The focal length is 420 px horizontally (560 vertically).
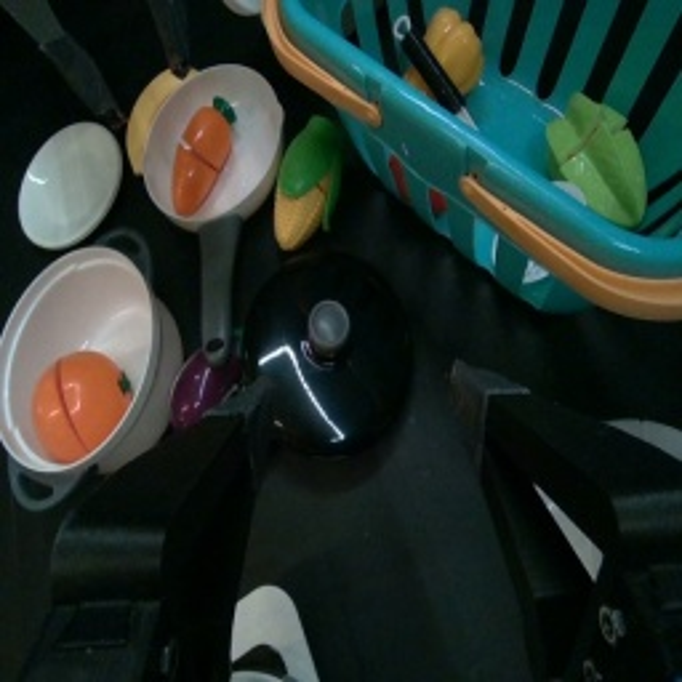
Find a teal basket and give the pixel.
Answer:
(467,166)

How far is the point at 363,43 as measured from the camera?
31.0 centimetres

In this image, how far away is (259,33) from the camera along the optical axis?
1.323 feet

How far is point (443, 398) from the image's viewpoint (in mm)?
283

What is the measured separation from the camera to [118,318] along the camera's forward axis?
0.324m

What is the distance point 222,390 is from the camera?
0.284m

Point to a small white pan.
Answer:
(193, 139)

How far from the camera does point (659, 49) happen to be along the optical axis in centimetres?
25.8

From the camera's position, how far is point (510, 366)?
0.284 metres

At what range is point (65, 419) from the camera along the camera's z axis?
0.266 metres
